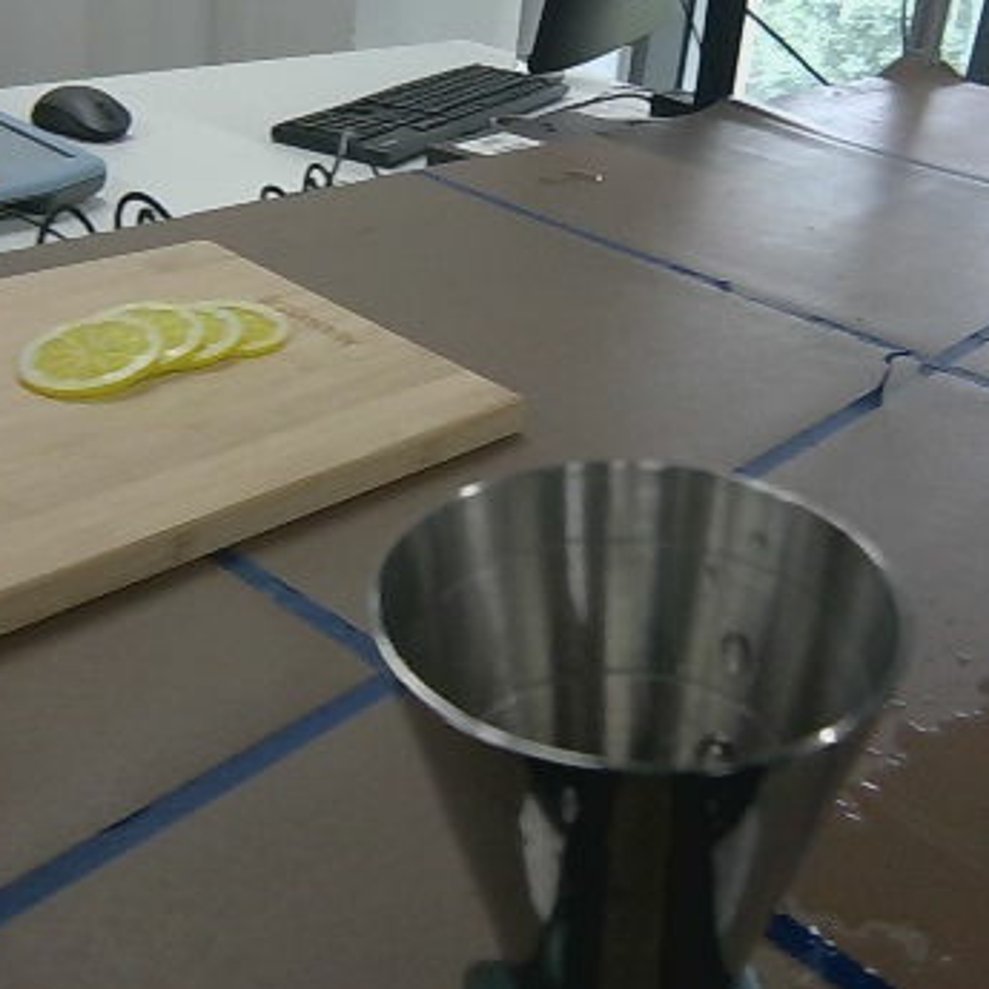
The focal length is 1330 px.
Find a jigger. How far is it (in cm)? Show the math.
Pixel: (626, 827)
Edge pixels: (417, 733), (864, 733)
Size in pixels = 864 - 417 = 447 px
Actual size: about 5.7 cm
Distance = focal length * actual size / size in pixels = 1330 * 5.7 / 447 = 17.0 cm
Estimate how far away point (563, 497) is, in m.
0.203
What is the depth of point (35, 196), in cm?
105.5
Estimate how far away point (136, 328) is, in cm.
57.4
